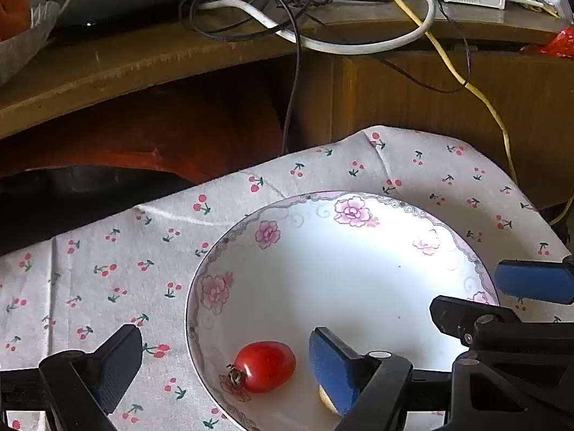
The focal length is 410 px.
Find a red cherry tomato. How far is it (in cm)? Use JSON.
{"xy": [264, 366], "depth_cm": 19.4}
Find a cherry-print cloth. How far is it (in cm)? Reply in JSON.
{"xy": [99, 266], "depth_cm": 29.8}
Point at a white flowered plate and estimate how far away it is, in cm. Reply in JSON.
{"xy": [344, 282], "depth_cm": 25.2}
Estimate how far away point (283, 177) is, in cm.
31.3
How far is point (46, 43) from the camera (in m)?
0.333
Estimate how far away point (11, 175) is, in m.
0.337
